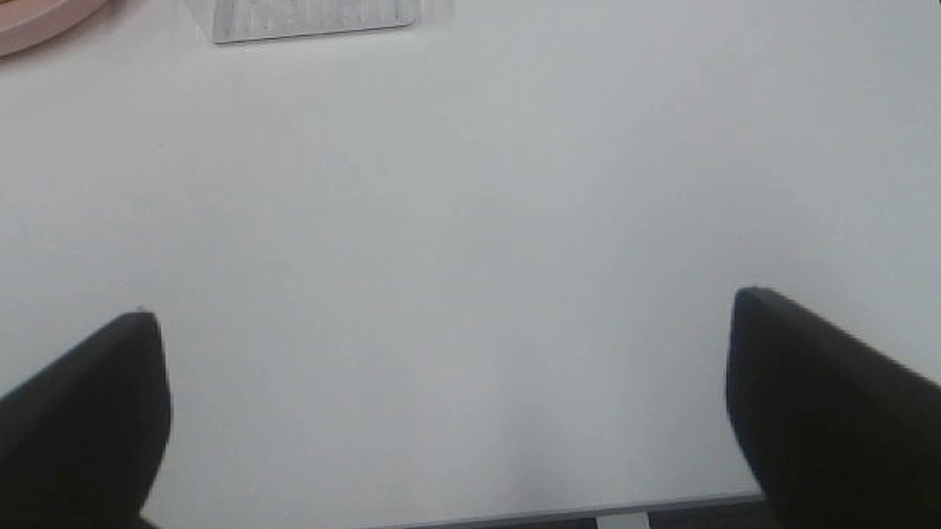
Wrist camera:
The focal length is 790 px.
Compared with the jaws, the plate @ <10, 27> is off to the left.
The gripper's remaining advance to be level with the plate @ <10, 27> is 0.328 m.
